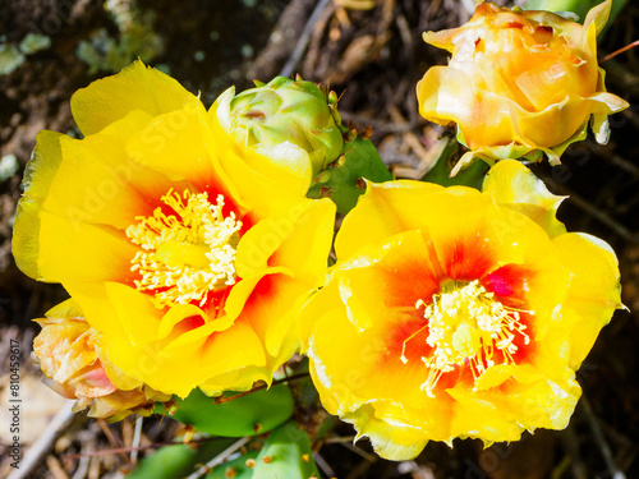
<question>Length of the straight line joining the yellow flower with red center located at (171, 238) and the yellow petal located at (589, 288)? A rough figure will do.</question>
<answer>About 0.10 m.</answer>
<question>Compared to pixel (381, 238), how much farther from the lens is pixel (42, 104)? A rough figure will do.</question>
<answer>About 0.09 m.</answer>
<question>Is the yellow petal located at (589, 288) farther from the camera than pixel (78, 51)? True or false?</question>
<answer>False.</answer>
<question>Pixel (552, 147) and pixel (381, 238): distance? A rough figure will do.</question>
<answer>About 0.04 m.</answer>
<question>distance from camera to pixel (552, 147)? A rough figure will do.</question>
<answer>About 0.22 m.</answer>
